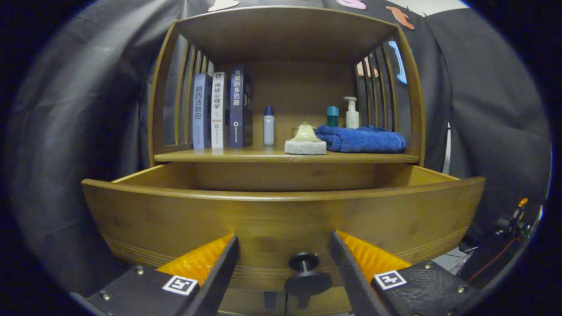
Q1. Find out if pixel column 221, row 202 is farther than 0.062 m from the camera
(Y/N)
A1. Y

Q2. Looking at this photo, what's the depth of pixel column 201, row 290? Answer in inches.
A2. 2.4

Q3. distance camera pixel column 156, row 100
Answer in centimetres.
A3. 28.9

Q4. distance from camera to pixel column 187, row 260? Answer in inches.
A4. 3.5

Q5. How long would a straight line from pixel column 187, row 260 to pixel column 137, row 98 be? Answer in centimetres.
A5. 79.9

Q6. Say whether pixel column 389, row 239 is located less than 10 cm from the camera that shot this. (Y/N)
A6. N

